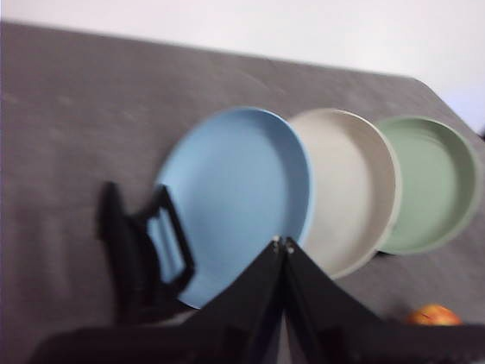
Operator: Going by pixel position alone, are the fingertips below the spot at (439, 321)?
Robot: No.
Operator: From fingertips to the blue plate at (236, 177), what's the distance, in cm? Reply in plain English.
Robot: Roughly 27.3 cm.
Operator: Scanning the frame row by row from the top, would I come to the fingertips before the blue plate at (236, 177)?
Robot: No.
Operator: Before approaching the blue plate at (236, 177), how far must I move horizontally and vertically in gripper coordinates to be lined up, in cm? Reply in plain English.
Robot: You'd move 4.7 cm left and 7.4 cm down.
